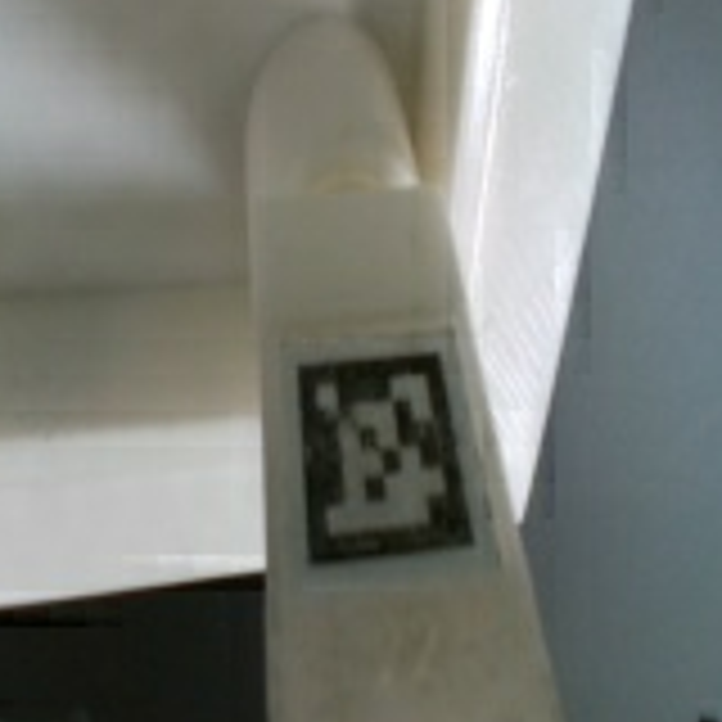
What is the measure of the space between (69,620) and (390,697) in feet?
0.497

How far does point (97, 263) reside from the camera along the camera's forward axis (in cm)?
14.8

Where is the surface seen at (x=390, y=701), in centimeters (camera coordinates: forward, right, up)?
(7.3, 0.3, -2.0)

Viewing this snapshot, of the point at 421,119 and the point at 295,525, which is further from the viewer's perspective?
the point at 421,119

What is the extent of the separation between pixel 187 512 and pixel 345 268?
0.190 ft

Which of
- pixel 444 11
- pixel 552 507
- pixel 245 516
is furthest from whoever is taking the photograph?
pixel 552 507

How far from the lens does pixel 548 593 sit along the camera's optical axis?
22.6 centimetres

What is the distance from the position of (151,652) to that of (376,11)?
128 millimetres

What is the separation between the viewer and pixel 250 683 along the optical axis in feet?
0.719

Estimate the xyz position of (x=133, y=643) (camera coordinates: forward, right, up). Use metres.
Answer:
(0.204, -0.066, -0.046)

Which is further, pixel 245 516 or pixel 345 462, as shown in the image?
pixel 245 516

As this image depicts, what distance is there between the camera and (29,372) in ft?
0.457

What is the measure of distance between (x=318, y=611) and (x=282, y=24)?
0.254 ft

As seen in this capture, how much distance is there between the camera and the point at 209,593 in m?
0.201

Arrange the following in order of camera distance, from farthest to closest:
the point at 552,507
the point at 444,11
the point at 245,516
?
1. the point at 552,507
2. the point at 245,516
3. the point at 444,11

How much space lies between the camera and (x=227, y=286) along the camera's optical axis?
154 millimetres

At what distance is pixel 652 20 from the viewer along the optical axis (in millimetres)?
155

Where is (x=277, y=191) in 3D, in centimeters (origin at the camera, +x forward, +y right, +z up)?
(12.1, -1.4, 1.6)

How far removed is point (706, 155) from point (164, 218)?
125 mm

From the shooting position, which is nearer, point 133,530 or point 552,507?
point 133,530

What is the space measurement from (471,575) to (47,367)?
0.316 feet

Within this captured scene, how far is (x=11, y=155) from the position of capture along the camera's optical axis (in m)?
0.136

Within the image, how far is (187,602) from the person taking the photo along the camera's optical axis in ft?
0.659
